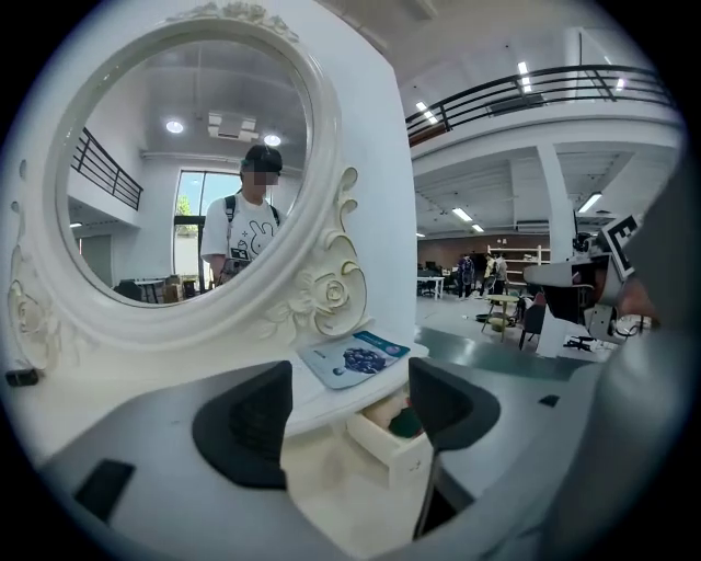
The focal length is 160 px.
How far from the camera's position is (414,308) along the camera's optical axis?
21.81 inches

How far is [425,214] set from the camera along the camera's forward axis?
164.17 inches

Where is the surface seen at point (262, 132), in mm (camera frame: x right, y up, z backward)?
(-154, 258, -218)

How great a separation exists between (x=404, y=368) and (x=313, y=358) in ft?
0.430

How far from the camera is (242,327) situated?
0.190m

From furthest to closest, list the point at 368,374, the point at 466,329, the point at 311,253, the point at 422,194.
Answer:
the point at 422,194 → the point at 466,329 → the point at 311,253 → the point at 368,374

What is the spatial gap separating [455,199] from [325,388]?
466.8cm

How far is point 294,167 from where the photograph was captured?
0.231m

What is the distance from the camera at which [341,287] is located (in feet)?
0.868

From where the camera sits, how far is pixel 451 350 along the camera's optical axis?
1928 millimetres

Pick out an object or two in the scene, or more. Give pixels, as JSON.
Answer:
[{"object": "drawer", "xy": [397, 447]}]

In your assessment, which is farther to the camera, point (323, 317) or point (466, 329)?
point (466, 329)

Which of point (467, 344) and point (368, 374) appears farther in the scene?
point (467, 344)

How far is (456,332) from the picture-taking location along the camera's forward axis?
2.533 m

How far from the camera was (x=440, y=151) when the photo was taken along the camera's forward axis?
187.7 cm

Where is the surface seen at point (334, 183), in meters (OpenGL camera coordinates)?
(-0.023, 0.153, -0.249)

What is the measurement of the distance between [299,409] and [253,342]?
4.47 inches

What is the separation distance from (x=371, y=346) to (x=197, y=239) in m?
0.315
